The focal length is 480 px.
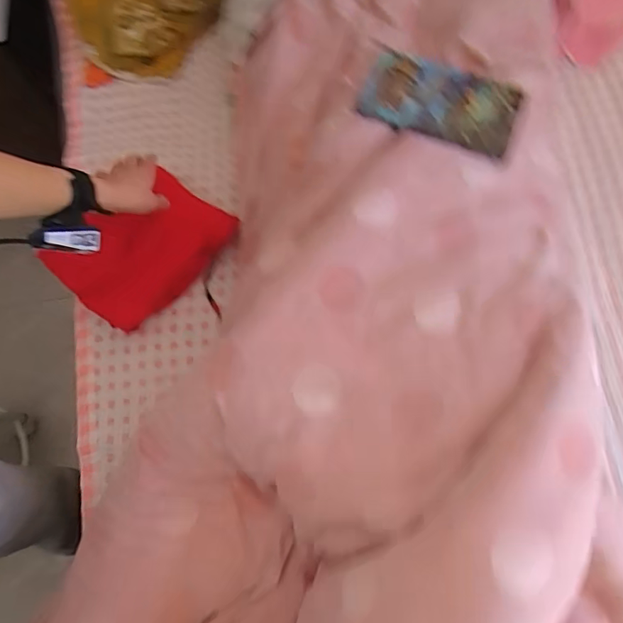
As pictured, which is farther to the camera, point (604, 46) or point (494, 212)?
point (604, 46)

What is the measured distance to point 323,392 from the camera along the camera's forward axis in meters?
0.48

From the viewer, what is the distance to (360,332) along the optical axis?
1.638 feet

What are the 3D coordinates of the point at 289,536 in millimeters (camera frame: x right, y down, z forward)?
(-28, 278, 592)

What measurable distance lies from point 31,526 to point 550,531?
69.1 centimetres

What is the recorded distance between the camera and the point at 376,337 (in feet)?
1.63

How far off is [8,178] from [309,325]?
32.9 centimetres

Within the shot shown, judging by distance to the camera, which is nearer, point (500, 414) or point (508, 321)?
point (500, 414)

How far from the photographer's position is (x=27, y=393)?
1.17 meters

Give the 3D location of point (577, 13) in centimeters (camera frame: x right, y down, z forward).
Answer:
(46.8, -52.6, 84.1)

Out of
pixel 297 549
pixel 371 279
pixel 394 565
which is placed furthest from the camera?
pixel 297 549

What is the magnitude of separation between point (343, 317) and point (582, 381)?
0.786 feet

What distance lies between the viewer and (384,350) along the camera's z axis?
49.2cm

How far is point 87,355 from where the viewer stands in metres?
0.74

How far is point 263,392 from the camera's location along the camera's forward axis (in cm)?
49.7

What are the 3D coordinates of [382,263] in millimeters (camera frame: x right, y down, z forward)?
(78, -53, 524)

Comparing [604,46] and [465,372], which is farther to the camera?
[604,46]

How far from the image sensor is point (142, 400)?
2.328 feet

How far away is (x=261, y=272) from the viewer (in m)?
0.59

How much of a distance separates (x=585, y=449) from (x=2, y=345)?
1.24m

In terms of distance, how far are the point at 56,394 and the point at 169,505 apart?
2.544ft

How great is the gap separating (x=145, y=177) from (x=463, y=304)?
1.458ft

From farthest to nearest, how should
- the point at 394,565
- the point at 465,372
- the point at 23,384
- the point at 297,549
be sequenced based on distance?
1. the point at 23,384
2. the point at 297,549
3. the point at 465,372
4. the point at 394,565
